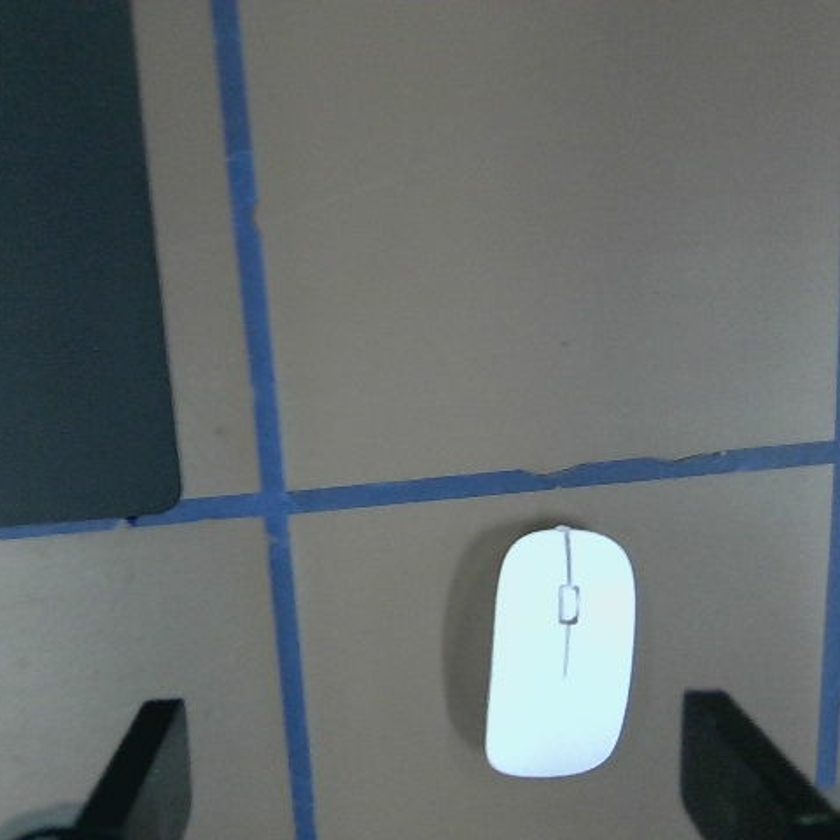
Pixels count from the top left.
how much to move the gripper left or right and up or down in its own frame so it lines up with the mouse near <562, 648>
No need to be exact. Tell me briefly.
Shift 7 centimeters to the right and 5 centimeters down.
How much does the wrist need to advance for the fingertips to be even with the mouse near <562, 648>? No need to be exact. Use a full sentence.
Along the tool axis, the mouse near <562, 648> sits beyond the tool tip by 16 centimeters.
